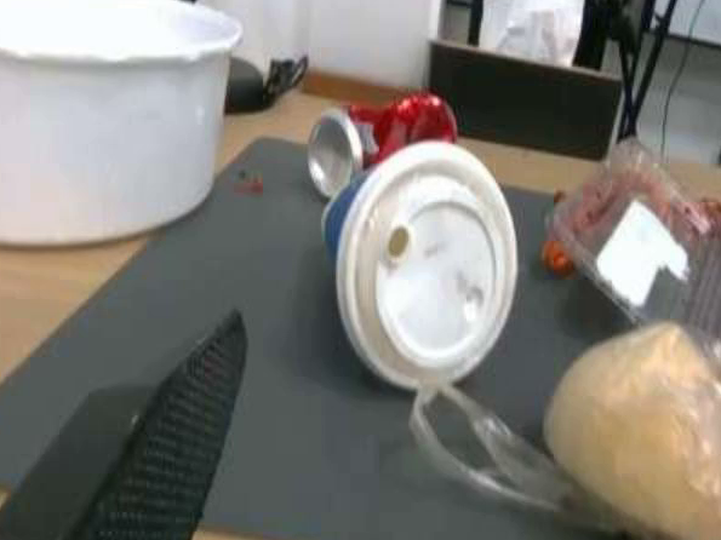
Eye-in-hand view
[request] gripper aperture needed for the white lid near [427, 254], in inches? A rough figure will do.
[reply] ~3in
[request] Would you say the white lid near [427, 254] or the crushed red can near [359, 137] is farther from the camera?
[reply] the crushed red can
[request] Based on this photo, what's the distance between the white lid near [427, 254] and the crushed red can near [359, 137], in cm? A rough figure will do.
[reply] ~19cm
